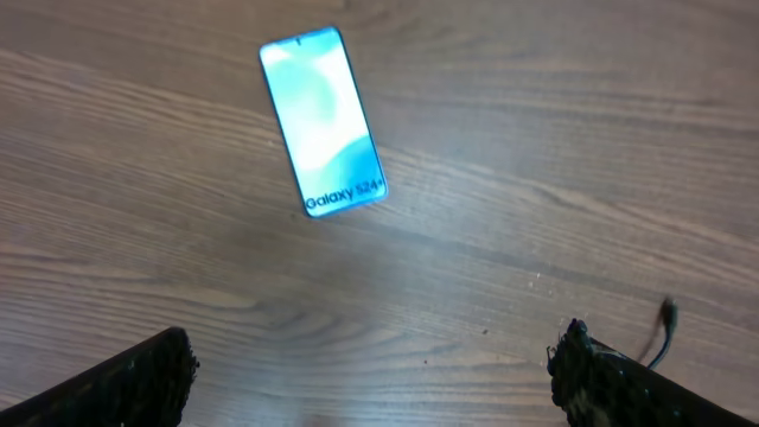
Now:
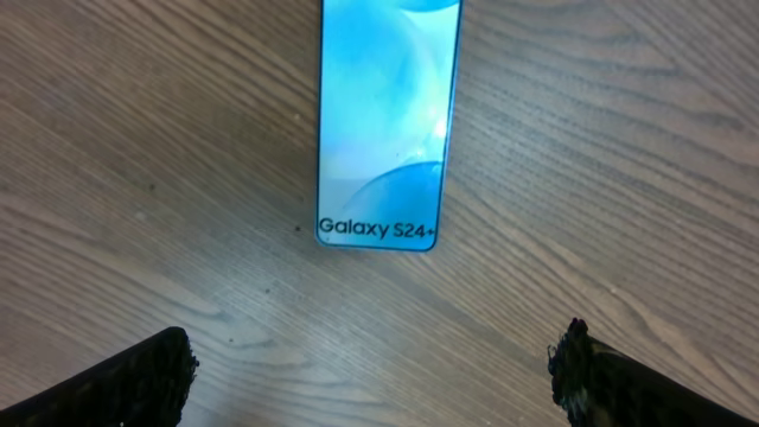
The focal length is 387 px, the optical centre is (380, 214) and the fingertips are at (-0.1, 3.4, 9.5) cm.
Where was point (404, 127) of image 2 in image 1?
[337, 122]
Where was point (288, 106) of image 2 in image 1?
[262, 138]
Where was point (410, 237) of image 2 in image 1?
[369, 191]
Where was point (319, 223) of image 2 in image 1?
[306, 204]
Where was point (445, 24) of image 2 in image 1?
[338, 58]
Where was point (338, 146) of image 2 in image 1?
[301, 149]
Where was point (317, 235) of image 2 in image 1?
[307, 213]
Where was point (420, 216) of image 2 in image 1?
[369, 174]
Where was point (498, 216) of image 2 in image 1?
[422, 159]
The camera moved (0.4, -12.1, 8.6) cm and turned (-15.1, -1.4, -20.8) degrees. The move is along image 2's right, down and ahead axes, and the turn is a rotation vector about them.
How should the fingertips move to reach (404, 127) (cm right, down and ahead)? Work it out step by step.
Same point in image 1: (337, 122)
Lens distortion: small
Without the rotation = (337, 122) rotated by (15.1, 1.4, 20.8) degrees = (401, -2)
Disparity in y = -2 - 127 = -129 px
Pixels from centre = -2 - 214 = -216 px
Depth = (focal length * move down - pixels from centre * move ahead) / disparity = (387 * (-12.1) - (-216) * 8.6) / (-129) = (-4682.7 - (-1857.6)) / (-129) = -2825.1 / (-129) = 21.9 cm
Right of the camera = (x - centre x) * depth / focal length = (404 - 380) * 21.9 / 387 = 1.4 cm
Down from the camera = (y - centre y) * depth / focal length = (127 - 214) * 21.9 / 387 = -4.9 cm
From the fingertips = (right, down, depth) - fingertips = (1.4, -4.9, 21.9) - (-0.1, 3.4, 9.5) = (1.5, -8.3, 12.4) cm
Would the fingertips close on that exact spot? no
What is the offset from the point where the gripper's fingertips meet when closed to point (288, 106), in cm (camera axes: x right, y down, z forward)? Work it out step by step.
Same point in image 1: (262, 138)
Lens distortion: small
Without the rotation = (262, 138) rotated by (15.1, 1.4, 20.8) degrees = (318, -14)
Disparity in y = -14 - 106 = -120 px
Pixels from centre = -14 - 214 = -228 px
Depth = (focal length * move down - pixels from centre * move ahead) / disparity = (387 * (-12.1) - (-228) * 8.6) / (-120) = (-4682.7 - (-1960.8)) / (-120) = -2721.9 / (-120) = 22.7 cm
Right of the camera = (x - centre x) * depth / focal length = (288 - 380) * 22.7 / 387 = -5.4 cm
Down from the camera = (y - centre y) * depth / focal length = (106 - 214) * 22.7 / 387 = -6.3 cm
From the fingertips = (right, down, depth) - fingertips = (-5.4, -6.3, 22.7) - (-0.1, 3.4, 9.5) = (-5.3, -9.7, 13.2) cm
Would the fingertips close on that exact spot? no
